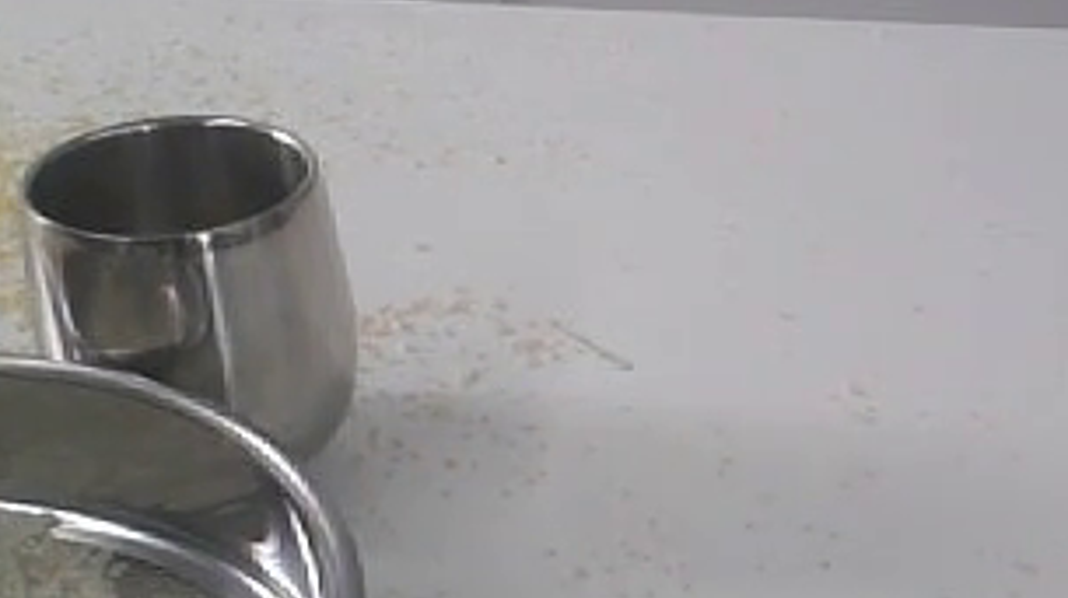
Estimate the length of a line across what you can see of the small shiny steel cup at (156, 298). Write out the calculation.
Actual size ≈ 7.5 cm
Edges: (35, 316), (344, 272)
Size in the image = √((344 − 35)² + (316 − 272)²) = 312 px
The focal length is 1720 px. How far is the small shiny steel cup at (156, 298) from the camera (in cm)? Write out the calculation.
Distance from the camera = focal length × actual size / size in the image = 1720 × 7.5 / 312 = 41.3 cm
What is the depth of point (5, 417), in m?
0.39
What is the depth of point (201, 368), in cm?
41.0
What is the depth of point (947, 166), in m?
0.60
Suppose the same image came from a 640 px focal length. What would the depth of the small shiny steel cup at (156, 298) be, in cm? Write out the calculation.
Distance from the camera = focal length × actual size / size in the image = 640 × 7.5 / 312 = 15.4 cm
